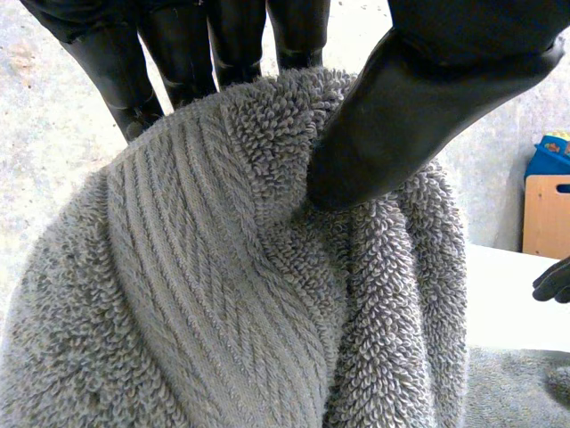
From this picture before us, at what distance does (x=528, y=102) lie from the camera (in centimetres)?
121.3

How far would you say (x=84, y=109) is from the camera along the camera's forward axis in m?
0.561

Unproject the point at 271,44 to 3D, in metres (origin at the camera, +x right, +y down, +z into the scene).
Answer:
(-0.030, -0.357, 0.719)

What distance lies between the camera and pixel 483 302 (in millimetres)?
563

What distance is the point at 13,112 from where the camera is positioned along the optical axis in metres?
0.516

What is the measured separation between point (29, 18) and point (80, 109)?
13.8 cm

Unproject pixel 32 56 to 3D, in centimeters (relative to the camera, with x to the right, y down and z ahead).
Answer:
(-38.0, -24.1, 52.0)

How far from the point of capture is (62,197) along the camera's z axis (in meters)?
0.559

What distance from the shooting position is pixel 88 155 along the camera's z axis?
570mm

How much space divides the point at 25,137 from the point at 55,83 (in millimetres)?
96

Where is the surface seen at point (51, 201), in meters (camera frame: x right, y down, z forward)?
(-0.373, -0.025, 0.550)

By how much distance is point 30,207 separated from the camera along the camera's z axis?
537mm

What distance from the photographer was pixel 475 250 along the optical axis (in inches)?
33.74

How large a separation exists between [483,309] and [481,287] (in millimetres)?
93

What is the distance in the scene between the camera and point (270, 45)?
0.717 metres
